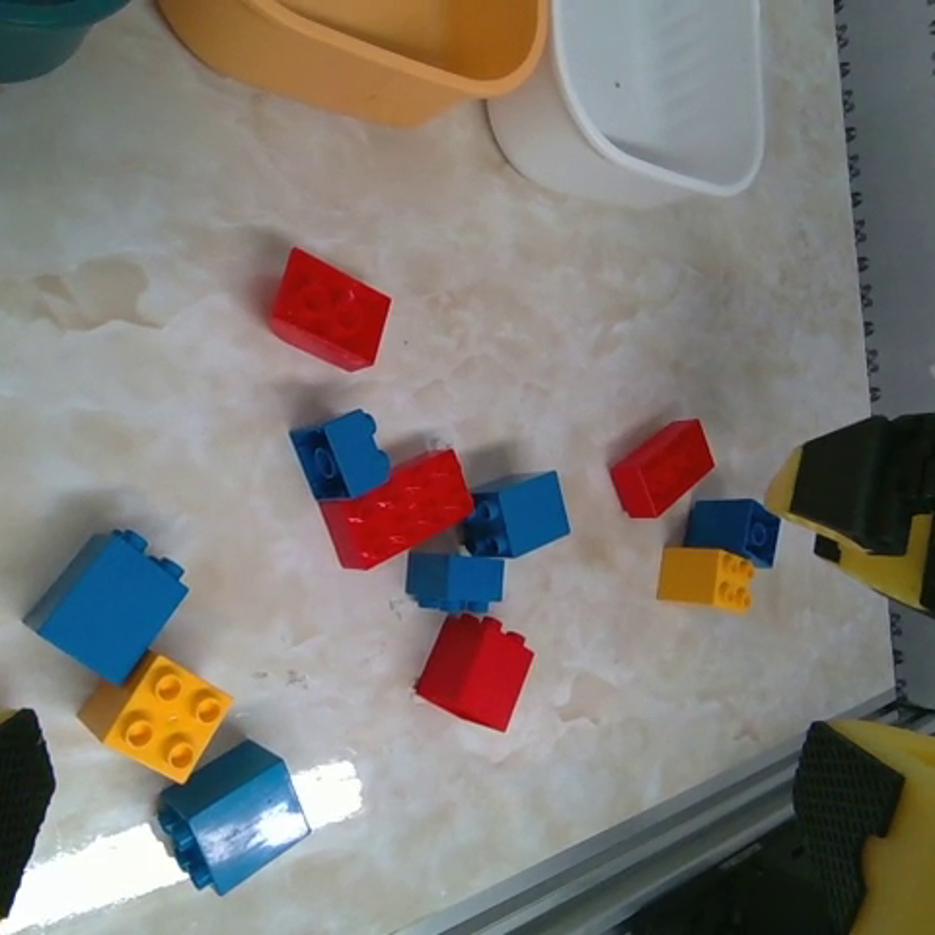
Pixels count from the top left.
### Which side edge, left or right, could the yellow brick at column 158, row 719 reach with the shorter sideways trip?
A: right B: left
B

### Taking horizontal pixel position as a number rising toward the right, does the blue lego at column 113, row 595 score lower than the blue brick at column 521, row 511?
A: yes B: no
A

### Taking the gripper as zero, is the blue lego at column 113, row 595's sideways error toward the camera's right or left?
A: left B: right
A

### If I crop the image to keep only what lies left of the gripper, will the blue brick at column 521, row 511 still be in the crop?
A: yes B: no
B

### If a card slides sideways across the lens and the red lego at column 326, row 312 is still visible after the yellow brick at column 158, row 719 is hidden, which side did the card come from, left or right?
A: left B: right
A

